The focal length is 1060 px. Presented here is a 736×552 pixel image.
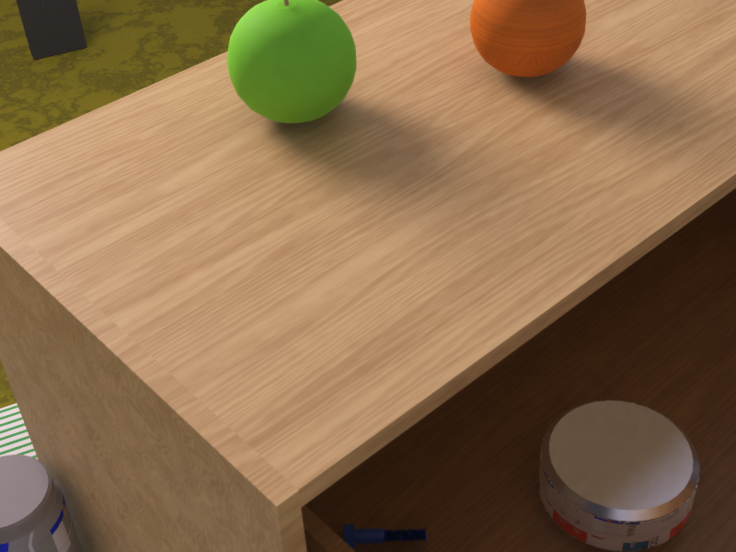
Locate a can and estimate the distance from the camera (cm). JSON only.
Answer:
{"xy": [617, 476], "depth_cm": 56.6}

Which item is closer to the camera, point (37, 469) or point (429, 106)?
point (429, 106)

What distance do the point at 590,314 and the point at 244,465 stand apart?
1.175 ft

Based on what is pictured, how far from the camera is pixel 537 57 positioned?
605 mm

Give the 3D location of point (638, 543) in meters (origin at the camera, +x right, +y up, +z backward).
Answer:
(0.143, -0.142, -0.561)

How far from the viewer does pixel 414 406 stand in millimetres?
439

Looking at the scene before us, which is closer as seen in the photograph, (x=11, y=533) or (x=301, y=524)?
(x=301, y=524)

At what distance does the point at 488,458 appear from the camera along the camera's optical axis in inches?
24.54

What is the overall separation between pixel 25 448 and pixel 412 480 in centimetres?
41.3

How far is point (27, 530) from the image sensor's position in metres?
0.656

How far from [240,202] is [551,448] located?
21.6 cm

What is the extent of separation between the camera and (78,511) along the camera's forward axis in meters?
0.704

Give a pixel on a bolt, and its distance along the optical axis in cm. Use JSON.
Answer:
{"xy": [380, 535], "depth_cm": 57.4}

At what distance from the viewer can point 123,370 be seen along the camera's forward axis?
471 millimetres

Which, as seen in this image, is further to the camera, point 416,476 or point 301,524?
point 416,476

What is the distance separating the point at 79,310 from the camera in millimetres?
493

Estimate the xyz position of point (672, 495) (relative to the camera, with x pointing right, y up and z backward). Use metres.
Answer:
(0.160, -0.115, -0.555)

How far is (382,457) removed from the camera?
0.612 metres

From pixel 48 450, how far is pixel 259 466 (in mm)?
317
